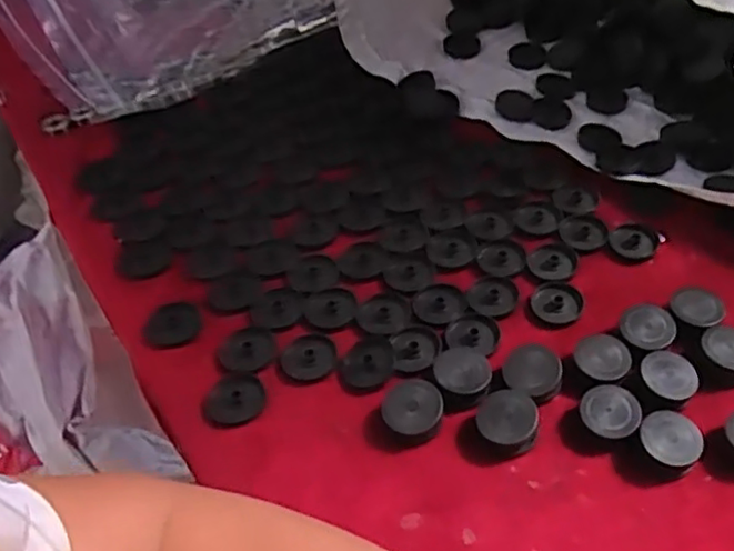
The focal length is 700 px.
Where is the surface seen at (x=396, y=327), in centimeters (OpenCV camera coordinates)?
(2.1, 3.3, 43.2)

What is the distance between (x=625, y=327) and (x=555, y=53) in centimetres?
30.2

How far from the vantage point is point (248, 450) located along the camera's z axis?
399 mm

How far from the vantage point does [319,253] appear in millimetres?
486

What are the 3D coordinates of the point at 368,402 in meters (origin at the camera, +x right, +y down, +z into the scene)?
(0.003, 0.073, 0.401)

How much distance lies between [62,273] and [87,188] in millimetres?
298

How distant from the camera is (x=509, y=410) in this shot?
0.37 meters

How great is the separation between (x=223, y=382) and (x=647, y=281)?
27.0cm

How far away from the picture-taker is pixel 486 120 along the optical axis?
553 mm

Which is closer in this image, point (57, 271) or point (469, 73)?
point (469, 73)

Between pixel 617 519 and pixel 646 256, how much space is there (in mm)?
186

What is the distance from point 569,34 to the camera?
0.61 metres

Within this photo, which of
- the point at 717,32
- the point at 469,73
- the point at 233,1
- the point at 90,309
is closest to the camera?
the point at 717,32

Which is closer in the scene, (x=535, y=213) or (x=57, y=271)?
(x=535, y=213)

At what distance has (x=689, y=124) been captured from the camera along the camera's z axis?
505 mm

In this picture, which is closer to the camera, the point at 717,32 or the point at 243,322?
the point at 243,322

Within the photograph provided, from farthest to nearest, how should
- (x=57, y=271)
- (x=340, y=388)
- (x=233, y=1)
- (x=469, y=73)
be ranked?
1. (x=57, y=271)
2. (x=233, y=1)
3. (x=469, y=73)
4. (x=340, y=388)

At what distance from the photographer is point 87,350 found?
2.663ft

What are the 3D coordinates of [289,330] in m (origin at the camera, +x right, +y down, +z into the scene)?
(-0.045, 0.035, 0.445)

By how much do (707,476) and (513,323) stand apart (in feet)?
0.47

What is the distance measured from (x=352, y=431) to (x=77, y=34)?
427 millimetres

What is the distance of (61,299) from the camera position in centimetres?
82.0

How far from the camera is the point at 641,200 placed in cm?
46.6
